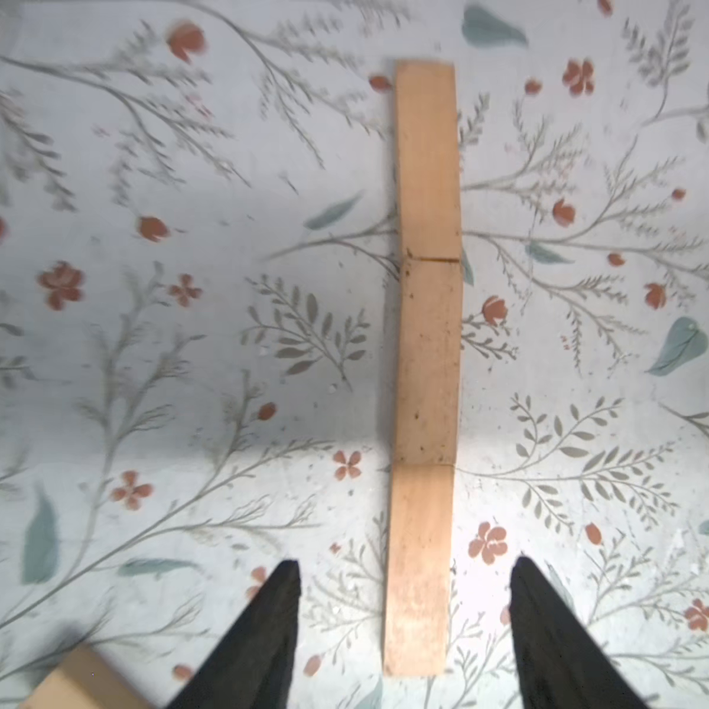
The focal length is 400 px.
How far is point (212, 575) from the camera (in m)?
0.15
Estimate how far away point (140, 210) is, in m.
0.16
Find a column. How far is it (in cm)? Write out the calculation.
Position in the image: (425, 369)
Endpoints: (397, 368), (460, 370)
Span in the image = sqrt((460 - 397)**2 + (370 - 368)**2) = 63 px
Actual span ~ 2.5 cm
Depth = focal length * actual span / span in the image = 400 * 2.5 / 63 = 15.9 cm
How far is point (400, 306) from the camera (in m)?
0.15
